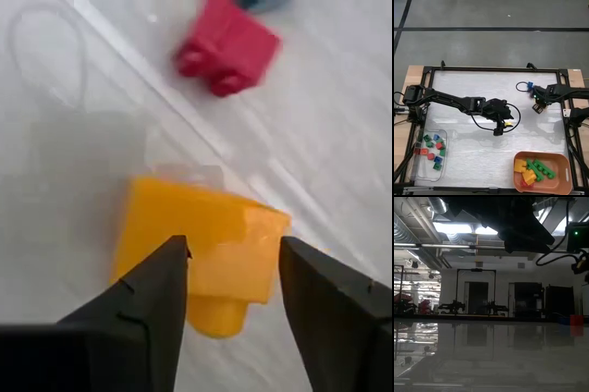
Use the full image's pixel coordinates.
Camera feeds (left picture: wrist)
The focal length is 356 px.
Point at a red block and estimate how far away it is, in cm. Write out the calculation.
Position in the image: (228, 46)
Edges: (191, 27), (266, 71)
Apparent size = sqrt((266 - 191)^2 + (71 - 27)^2) = 87 px
Actual size ≈ 3.2 cm
Distance = focal length * actual size / apparent size = 356 * 3.2 / 87 = 13.1 cm
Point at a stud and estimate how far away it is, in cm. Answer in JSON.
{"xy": [218, 316], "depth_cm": 13.8}
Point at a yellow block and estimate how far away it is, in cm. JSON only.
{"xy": [207, 256], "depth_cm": 13.2}
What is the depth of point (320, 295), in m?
0.078
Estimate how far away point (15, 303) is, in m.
0.153
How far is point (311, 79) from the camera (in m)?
0.173
